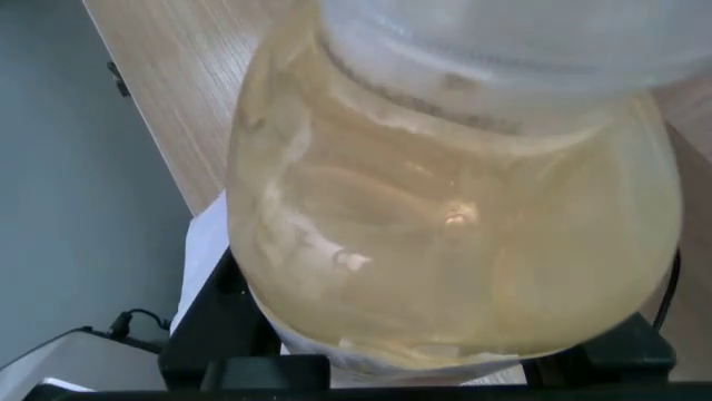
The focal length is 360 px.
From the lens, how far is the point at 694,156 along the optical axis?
0.367m

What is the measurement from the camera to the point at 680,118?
357 mm
